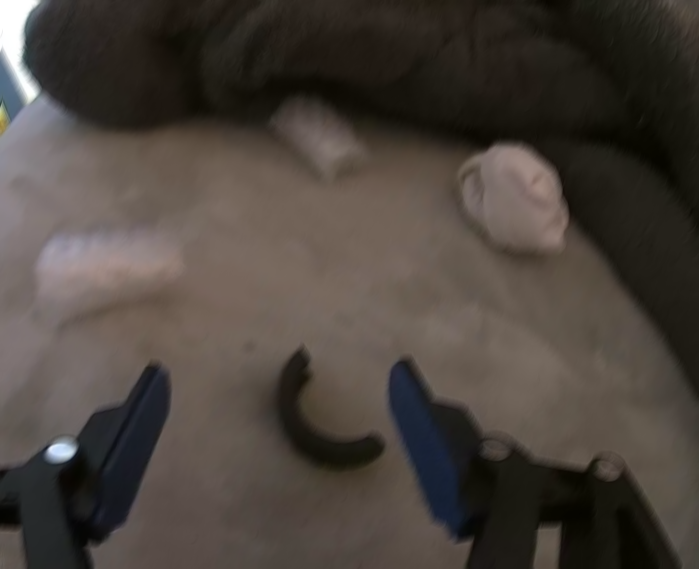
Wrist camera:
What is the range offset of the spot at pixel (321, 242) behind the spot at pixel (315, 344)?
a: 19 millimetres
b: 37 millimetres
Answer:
b
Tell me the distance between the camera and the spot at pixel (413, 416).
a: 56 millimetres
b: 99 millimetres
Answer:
b
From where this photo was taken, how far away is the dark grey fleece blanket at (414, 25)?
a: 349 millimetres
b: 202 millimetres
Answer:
b
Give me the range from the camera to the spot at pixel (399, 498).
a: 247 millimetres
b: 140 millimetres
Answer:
b
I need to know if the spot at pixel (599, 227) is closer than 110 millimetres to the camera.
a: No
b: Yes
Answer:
a
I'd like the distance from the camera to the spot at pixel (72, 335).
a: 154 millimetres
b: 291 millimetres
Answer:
a
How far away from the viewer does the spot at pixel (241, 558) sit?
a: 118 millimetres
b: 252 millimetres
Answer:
a
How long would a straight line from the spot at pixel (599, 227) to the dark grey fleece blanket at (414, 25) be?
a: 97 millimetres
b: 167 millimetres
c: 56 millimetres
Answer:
b
